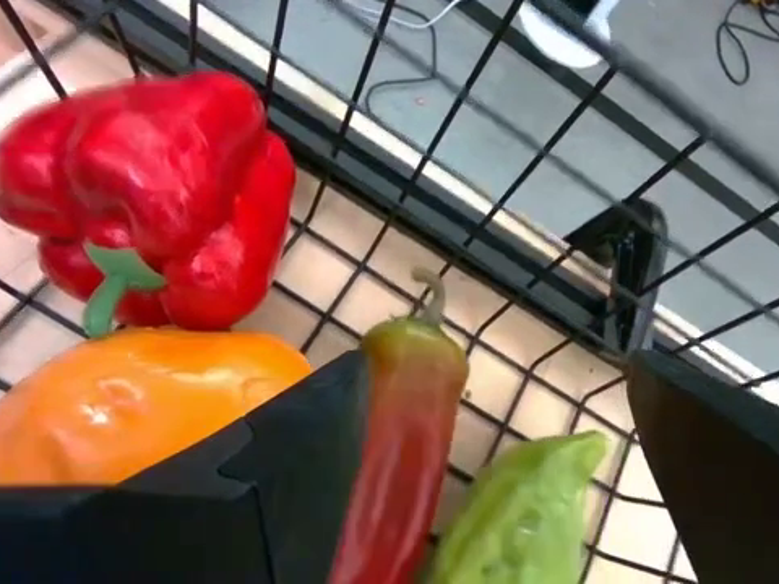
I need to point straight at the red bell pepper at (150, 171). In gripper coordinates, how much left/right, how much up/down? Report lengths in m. It's 0.088m left and 0.037m up.
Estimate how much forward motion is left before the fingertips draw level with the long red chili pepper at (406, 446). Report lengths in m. Roughly 0.045m.
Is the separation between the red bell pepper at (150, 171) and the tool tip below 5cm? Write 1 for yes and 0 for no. 0
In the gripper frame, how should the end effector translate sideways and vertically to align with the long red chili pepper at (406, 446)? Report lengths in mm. The gripper should go 29mm left and 51mm down.
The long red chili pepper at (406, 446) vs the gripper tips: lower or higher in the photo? The long red chili pepper at (406, 446) is lower in the photo.
